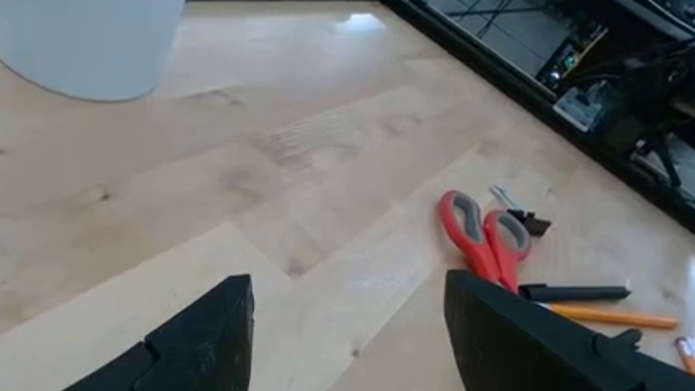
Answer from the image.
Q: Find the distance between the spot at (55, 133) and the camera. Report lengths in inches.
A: 9.4in
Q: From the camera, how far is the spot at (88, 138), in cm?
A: 24.8cm
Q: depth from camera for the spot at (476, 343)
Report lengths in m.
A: 0.092m
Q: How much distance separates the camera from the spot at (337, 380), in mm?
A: 221mm
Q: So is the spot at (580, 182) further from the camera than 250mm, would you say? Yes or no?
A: Yes
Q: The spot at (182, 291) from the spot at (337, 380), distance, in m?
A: 0.076m
